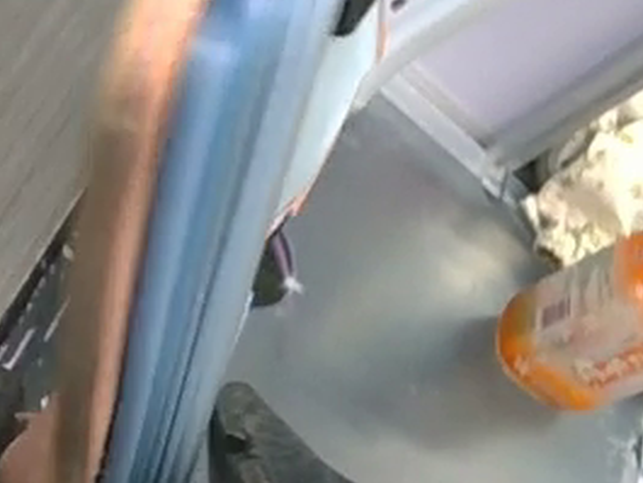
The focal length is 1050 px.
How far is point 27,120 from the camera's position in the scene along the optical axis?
0.645 metres

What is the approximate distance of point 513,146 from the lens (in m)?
0.964

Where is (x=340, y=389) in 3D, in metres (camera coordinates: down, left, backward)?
(0.100, -0.010, -0.722)

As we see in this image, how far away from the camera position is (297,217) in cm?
77.1

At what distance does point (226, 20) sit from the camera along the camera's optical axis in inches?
3.16

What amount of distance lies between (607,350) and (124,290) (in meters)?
0.738

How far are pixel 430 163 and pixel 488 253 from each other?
0.089 m

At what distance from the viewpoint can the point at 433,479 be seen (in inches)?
29.24

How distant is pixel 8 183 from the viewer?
61.1 cm

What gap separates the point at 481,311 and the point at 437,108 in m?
0.191

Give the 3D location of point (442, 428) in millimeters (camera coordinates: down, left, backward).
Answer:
(134, -83, -773)

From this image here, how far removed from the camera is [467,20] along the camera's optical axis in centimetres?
57.9

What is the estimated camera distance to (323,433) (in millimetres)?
691

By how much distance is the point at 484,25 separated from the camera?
90.7cm

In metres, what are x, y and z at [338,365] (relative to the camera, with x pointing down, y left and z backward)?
(0.085, -0.009, -0.731)
